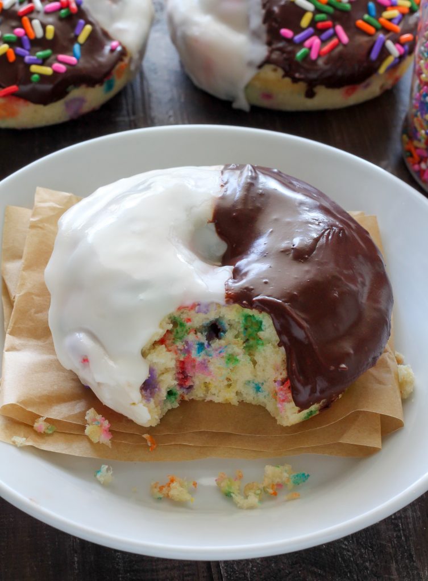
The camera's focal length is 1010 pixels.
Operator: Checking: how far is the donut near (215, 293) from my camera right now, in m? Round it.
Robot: around 0.25 metres
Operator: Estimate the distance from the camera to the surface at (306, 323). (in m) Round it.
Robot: around 0.25 metres
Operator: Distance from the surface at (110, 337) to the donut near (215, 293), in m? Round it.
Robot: around 0.03 metres
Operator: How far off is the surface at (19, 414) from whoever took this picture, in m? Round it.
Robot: around 0.26 metres
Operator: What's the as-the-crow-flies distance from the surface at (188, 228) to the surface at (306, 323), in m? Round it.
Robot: around 0.04 metres
